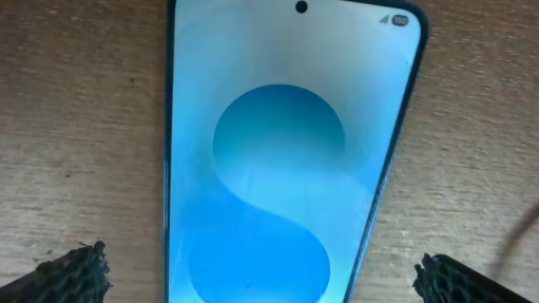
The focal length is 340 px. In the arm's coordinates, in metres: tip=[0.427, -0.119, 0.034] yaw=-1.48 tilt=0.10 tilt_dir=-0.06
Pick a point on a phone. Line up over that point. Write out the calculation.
Phone: at (293, 57)
Spot straight below the gripper: (265, 211)
Offset right in the picture ~ 0.008 m
Offset up in the picture ~ 0.055 m
Picture right, in the arm's axes = (cos(yaw), sin(yaw)) = (cos(-1.48), sin(-1.48)) = (0.091, -0.996)
Picture up, in the arm's axes = (-sin(yaw), cos(yaw)) = (0.996, 0.091)
Move = offset right * picture right + offset up * picture up = 0.008 * (0.091, -0.996) + 0.055 * (0.996, 0.091) = (0.056, -0.003) m
New position = tip + move = (0.427, -0.119) + (0.056, -0.003) = (0.483, -0.122) m
Distance to move = sqrt(0.056**2 + (-0.003)**2) = 0.056 m
Lined up before moving (within 0.02 m)? 0.056 >= 0.02, so no
